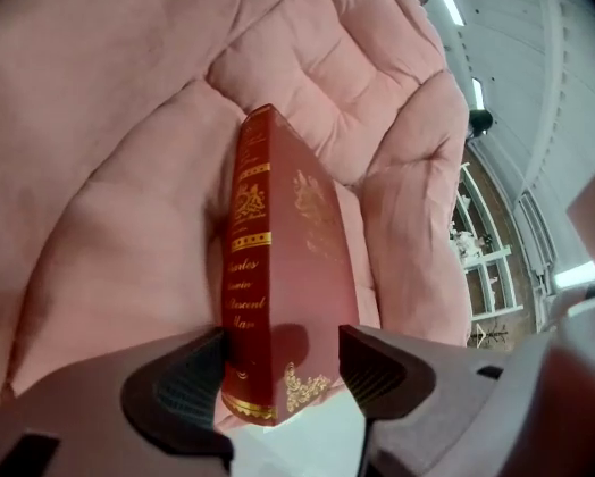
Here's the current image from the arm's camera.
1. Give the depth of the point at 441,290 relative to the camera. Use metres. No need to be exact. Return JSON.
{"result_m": 0.22}
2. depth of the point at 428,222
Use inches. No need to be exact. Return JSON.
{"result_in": 10}
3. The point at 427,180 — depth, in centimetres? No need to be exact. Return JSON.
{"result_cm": 30}
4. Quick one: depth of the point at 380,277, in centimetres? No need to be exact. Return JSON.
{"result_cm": 28}
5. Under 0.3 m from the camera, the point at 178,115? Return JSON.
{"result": true}
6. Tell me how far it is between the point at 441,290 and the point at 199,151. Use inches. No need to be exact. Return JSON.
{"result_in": 14}
